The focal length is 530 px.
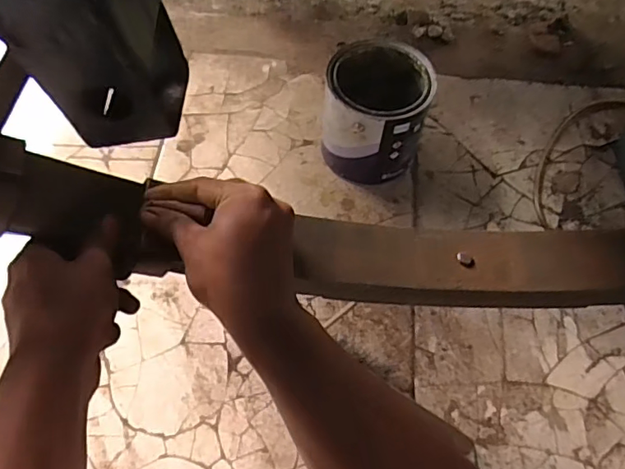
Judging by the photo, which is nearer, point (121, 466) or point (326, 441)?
point (326, 441)

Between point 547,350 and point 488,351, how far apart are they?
0.258 feet

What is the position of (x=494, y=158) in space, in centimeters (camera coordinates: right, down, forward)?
(28.6, -11.9, 83.1)

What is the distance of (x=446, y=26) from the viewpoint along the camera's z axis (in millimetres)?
975

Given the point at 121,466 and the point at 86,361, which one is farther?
the point at 121,466

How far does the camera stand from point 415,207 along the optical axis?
31.15 inches

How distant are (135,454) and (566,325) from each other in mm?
571

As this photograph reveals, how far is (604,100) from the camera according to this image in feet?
2.897

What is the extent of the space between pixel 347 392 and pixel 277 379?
43mm

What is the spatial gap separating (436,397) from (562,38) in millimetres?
686

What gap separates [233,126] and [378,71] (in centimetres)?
24.8

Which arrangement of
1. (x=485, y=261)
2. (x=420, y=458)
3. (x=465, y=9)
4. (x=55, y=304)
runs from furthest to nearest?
(x=465, y=9), (x=485, y=261), (x=55, y=304), (x=420, y=458)

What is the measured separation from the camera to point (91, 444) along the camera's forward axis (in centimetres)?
62.2

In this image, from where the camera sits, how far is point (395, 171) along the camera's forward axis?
798 mm

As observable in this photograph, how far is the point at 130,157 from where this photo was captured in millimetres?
830

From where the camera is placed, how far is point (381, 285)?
1.520ft

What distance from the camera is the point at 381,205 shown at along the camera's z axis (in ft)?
2.594

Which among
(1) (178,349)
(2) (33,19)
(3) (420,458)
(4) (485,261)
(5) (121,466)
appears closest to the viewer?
(2) (33,19)

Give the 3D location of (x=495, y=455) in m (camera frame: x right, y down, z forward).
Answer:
(0.216, 0.261, 0.624)

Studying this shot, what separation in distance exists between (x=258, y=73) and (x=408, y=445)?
2.488 feet

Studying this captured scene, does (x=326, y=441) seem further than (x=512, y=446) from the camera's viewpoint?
No

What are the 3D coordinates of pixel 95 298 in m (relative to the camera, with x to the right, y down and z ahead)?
(-0.131, 0.038, 0.319)

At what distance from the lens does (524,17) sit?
0.976 m
